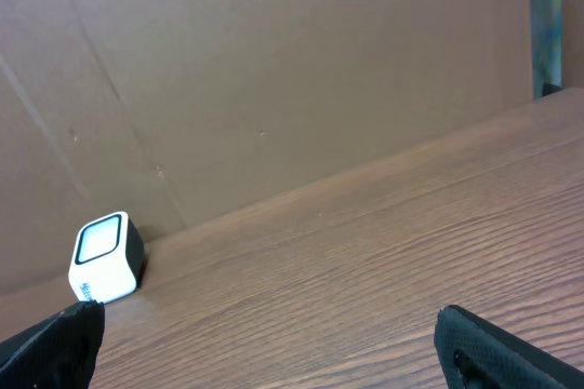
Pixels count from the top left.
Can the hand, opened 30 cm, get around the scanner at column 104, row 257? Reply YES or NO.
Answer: YES
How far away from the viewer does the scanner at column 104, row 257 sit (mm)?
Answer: Roughly 507 mm
